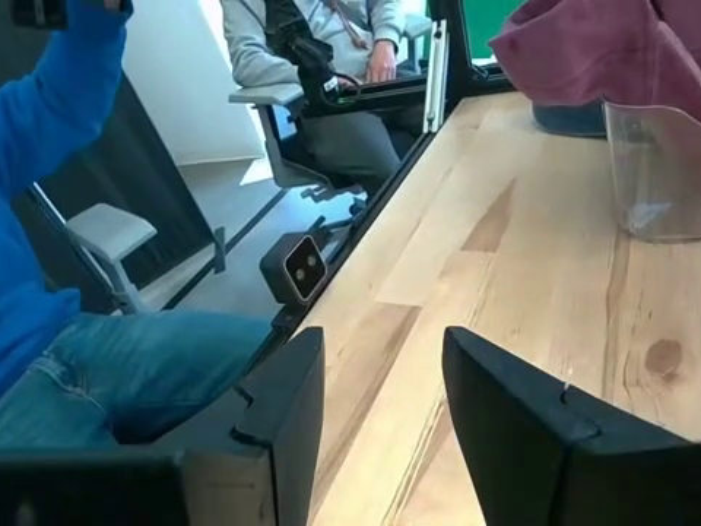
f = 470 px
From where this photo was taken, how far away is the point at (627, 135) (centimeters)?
29.7
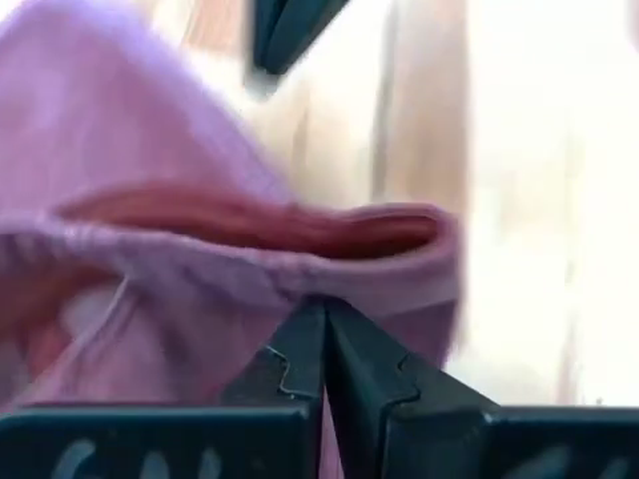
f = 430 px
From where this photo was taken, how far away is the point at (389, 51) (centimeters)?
20.1
